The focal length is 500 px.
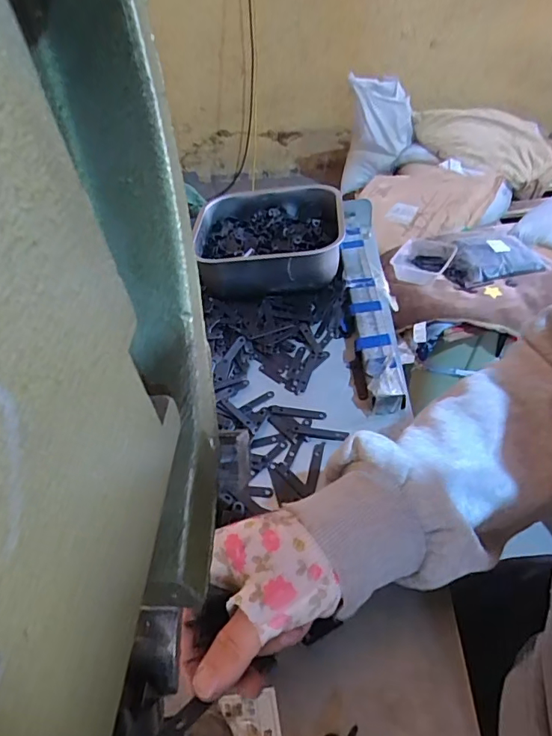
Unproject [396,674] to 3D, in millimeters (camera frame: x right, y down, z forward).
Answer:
(72, 183, 294)

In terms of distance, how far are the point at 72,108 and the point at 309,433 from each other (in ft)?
1.074

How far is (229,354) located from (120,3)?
0.389 metres

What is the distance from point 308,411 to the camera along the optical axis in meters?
0.453

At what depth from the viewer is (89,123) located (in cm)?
14.9

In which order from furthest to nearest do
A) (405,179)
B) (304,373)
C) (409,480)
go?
(405,179)
(304,373)
(409,480)

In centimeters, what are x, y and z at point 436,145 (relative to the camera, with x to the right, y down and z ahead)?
(67.3, -93.3, 215.8)

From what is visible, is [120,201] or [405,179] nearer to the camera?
[120,201]

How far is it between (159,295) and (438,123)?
235.4 cm

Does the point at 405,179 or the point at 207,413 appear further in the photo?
the point at 405,179

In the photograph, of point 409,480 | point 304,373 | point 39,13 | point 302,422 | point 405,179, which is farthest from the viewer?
point 405,179

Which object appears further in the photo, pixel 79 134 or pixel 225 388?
pixel 225 388

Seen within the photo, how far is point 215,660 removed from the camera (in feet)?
0.786

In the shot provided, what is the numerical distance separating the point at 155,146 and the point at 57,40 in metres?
0.036

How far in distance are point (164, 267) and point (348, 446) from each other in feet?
0.596

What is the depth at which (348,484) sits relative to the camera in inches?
11.33

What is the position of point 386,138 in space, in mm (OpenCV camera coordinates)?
(478, -999, 2228)

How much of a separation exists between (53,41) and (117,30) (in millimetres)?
18

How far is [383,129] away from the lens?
7.307 ft

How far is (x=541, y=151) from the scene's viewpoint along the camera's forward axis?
80.19 inches

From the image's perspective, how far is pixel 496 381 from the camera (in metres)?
0.332

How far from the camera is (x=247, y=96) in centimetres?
246.4

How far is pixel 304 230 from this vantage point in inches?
24.90
